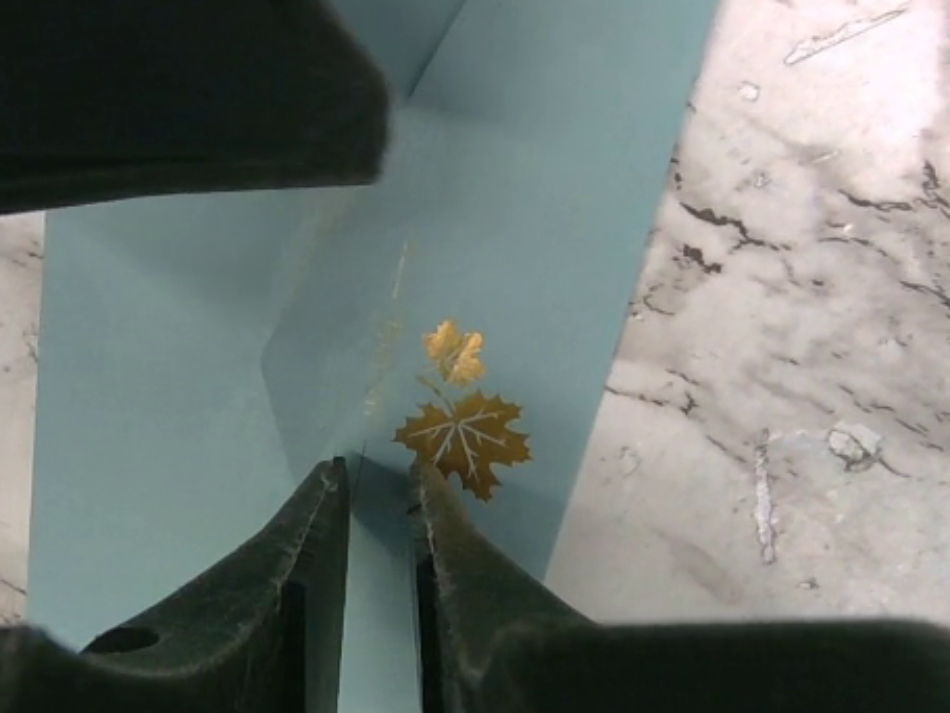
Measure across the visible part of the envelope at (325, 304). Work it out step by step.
Actual size ~ 11.0 cm
Opposite edges: (48, 222), (601, 387)
Size in pixels = sqrt((601 - 48)**2 + (387 - 222)**2) = 577 px
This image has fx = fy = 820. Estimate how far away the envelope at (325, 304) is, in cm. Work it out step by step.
Distance from the camera = focal length * actual size / size in pixels = 820 * 11.0 / 577 = 15.6 cm
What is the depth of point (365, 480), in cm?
15.5
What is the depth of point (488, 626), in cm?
7.8
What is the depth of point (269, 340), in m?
0.153
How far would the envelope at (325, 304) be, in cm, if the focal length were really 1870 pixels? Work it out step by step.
Distance from the camera = focal length * actual size / size in pixels = 1870 * 11.0 / 577 = 35.6 cm
